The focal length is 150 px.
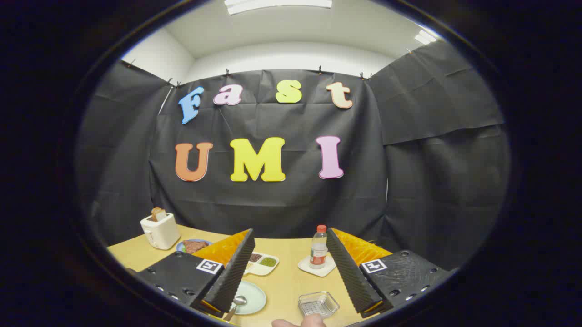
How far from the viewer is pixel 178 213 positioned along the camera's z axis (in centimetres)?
74.5

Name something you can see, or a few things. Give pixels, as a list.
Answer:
- tabletop [286,277]

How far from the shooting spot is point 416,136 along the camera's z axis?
0.605 m

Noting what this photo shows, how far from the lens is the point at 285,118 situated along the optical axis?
906mm

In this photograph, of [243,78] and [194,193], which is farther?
[243,78]

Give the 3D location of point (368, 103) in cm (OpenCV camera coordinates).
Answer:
(55.7, -55.3, 91.9)

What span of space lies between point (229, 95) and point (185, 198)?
89.2cm

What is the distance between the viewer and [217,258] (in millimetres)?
73

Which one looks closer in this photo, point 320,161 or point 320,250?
point 320,250

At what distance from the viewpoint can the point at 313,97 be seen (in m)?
0.920

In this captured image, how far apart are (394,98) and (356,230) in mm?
1076

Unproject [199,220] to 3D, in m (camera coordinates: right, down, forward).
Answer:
(-0.651, 0.421, 0.778)

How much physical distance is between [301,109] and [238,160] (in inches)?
22.19

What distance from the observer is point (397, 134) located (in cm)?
75.4

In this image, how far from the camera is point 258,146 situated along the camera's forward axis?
0.884 metres

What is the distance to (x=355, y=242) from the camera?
4.05 inches

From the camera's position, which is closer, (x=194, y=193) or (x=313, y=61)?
(x=194, y=193)

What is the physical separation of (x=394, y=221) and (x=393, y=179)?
32.3 centimetres
